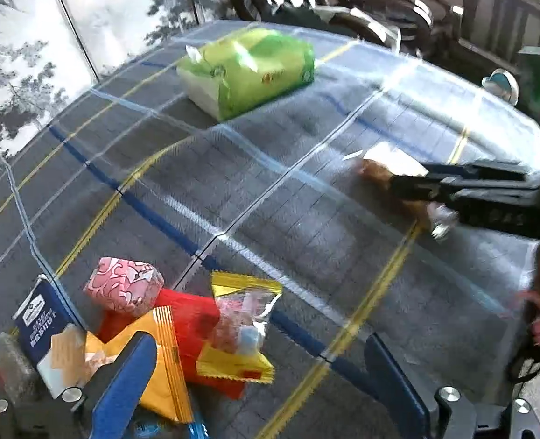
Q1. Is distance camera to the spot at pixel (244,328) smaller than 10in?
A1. Yes

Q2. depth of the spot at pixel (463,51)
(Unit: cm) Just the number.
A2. 126.1

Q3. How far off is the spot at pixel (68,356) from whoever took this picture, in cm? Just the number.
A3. 15.0

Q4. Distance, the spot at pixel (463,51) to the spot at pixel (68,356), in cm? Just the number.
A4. 210.8

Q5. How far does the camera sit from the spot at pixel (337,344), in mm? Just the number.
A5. 160

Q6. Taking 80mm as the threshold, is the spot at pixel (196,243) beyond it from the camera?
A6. Yes

